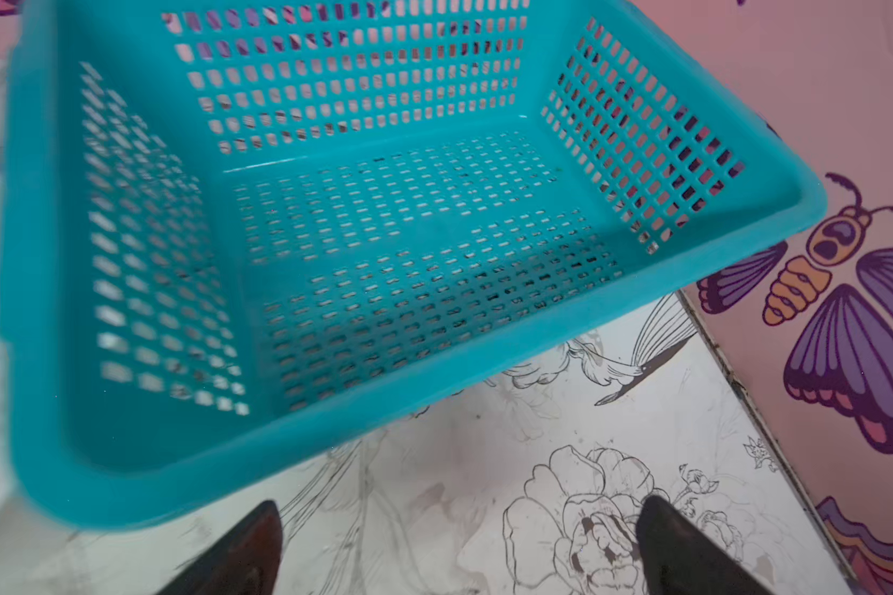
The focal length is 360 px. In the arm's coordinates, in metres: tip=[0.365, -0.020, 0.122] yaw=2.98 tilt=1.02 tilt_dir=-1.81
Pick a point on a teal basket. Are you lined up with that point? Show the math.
Teal basket: at (330, 204)
Where the gripper would land if lowered straight down: (431, 538)
Error right in the image ≈ -0.087 m
Error up in the image ≈ 0.201 m
Image right, in the arm's axes = (cos(yaw), sin(yaw)) = (cos(2.98), sin(2.98)) = (-0.987, 0.161)
Image up, in the arm's axes = (-sin(yaw), cos(yaw)) = (-0.161, -0.987)
Move = error right × image right + error up × image up = -0.087 × (-0.987, 0.161) + 0.201 × (-0.161, -0.987) = (0.054, -0.212) m
New position = tip + move = (0.365, -0.020) + (0.054, -0.212) = (0.419, -0.232) m
Length of the move = √(0.054² + (-0.212)²) = 0.219 m
Lined up (within 0.02 m)? 0.219 ≥ 0.02, so no
